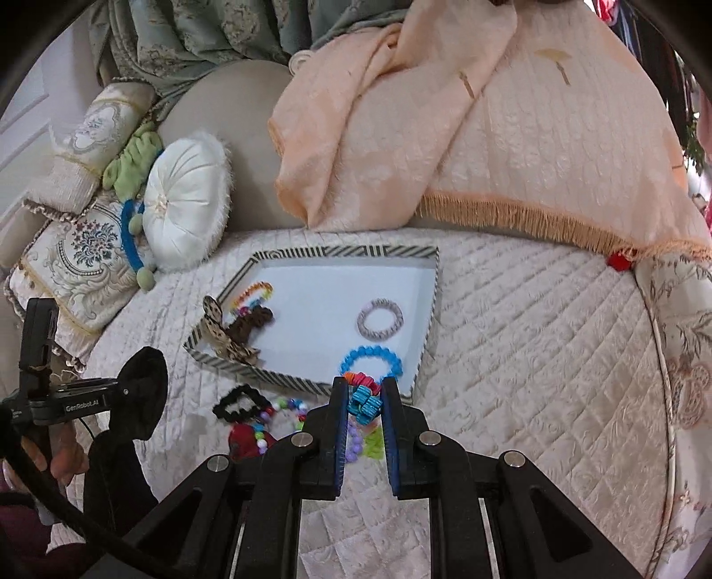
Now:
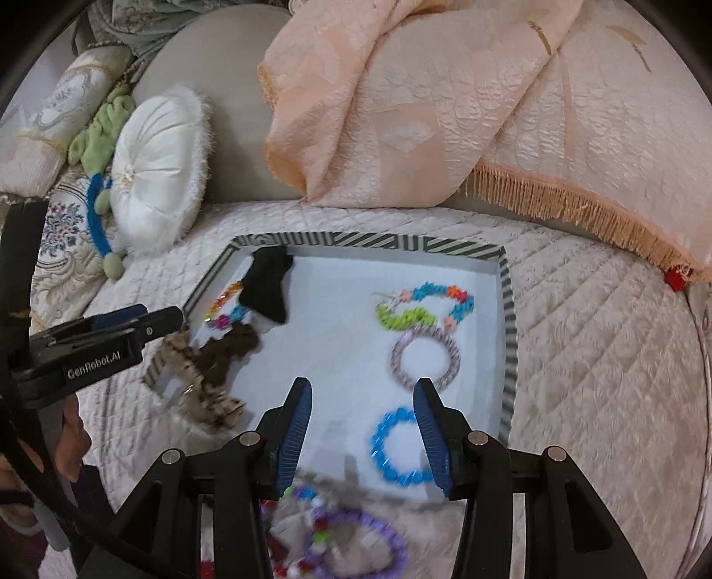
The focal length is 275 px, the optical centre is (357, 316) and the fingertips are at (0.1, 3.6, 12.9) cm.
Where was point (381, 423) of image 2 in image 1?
[348, 356]
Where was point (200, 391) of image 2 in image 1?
[228, 348]
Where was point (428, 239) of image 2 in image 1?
[386, 247]
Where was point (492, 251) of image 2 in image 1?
[431, 251]
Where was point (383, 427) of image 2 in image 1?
[350, 359]
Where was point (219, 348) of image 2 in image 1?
[245, 319]
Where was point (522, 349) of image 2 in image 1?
[450, 312]
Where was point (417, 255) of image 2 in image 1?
[380, 260]
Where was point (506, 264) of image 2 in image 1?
[438, 259]
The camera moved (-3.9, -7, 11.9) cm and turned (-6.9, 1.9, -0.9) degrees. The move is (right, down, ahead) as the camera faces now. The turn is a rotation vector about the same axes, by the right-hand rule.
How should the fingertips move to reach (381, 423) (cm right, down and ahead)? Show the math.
In image 1: (348, 356)
Lens distortion: small
Without the rotation = (348, 356) rotated by (6.9, -1.9, 0.9) degrees = (339, 322)
Shift in y = 322 - 423 = -101 px
Pixels from centre = 322 - 316 = 6 px
Depth = (focal length * move down - pixels from centre * move ahead) / shift = (275 * (-7) - 6 * 11.9) / (-101) = (-1925 - 71.4) / (-101) = -1996.4 / (-101) = 19.8 cm
Right of the camera: about 1.8 cm
Down from the camera: about 8.2 cm
Offset = (right, down, depth) - fingertips = (1.8, 8.2, 19.8) - (0.1, 3.6, 12.9) = (1.7, 4.6, 6.9) cm
Would the fingertips close on that exact spot? no
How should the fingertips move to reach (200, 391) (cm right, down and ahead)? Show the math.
In image 1: (228, 348)
Lens distortion: too large to triangulate
Estimated depth: about 21.8 cm
Right of the camera: about -14.6 cm
Down from the camera: about 7.0 cm
Offset = (right, down, depth) - fingertips = (-14.6, 7.0, 21.8) - (0.1, 3.6, 12.9) = (-14.7, 3.4, 8.9) cm
Would the fingertips close on that exact spot? no
